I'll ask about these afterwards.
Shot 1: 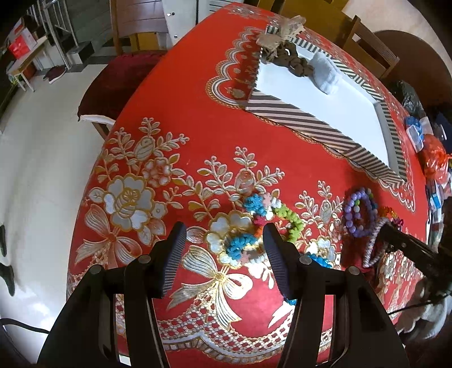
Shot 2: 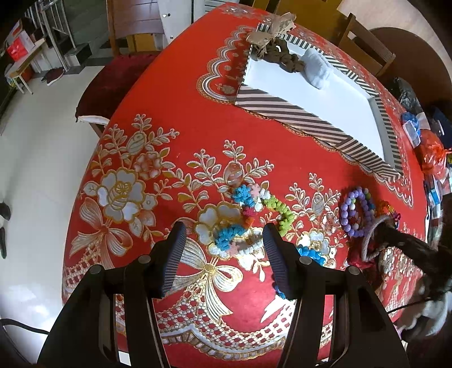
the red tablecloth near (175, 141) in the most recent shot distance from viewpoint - 6.5 in
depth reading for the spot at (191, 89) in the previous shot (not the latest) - 7.2 in
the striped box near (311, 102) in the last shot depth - 8.6 in
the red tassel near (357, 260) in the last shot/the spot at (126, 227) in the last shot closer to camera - the spot at (126, 227) in the last shot
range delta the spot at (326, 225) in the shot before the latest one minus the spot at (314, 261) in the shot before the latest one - 3.9 in
